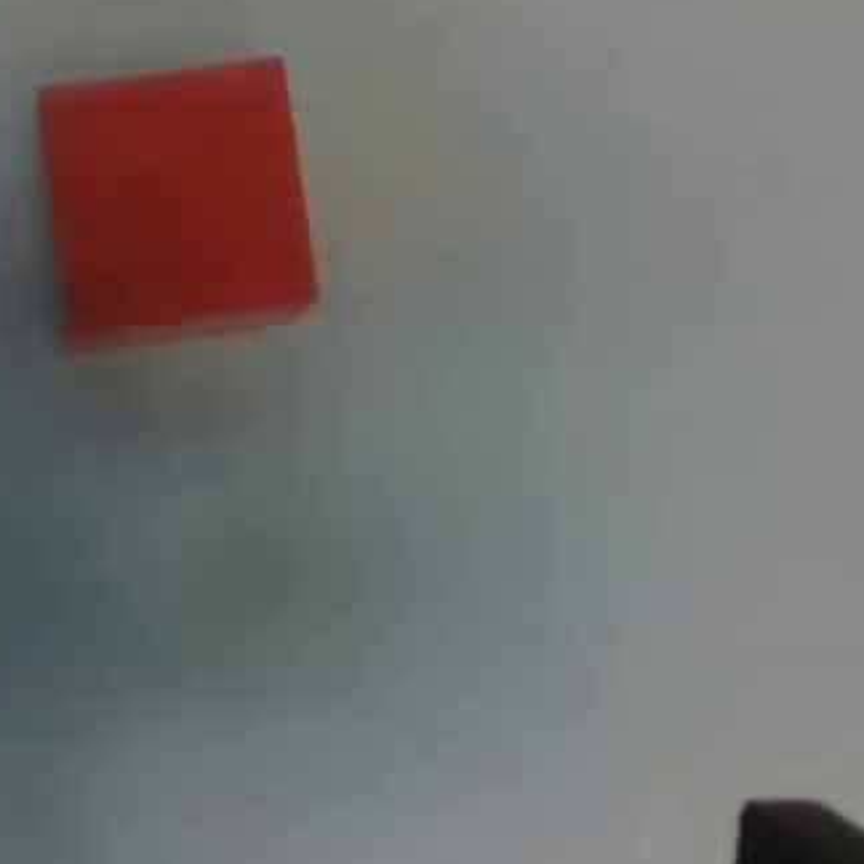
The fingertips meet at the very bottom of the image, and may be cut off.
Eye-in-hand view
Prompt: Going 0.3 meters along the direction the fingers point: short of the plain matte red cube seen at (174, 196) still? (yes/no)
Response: No.

